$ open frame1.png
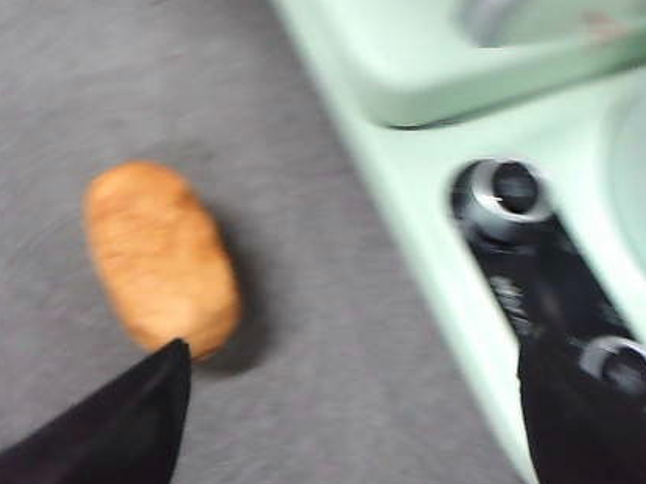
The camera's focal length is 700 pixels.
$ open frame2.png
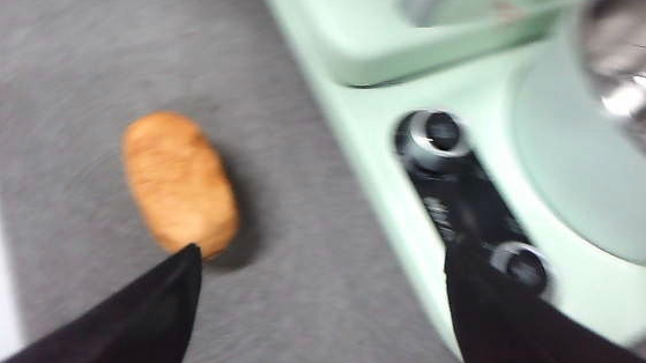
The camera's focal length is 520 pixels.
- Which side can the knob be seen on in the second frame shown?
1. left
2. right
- 2. right
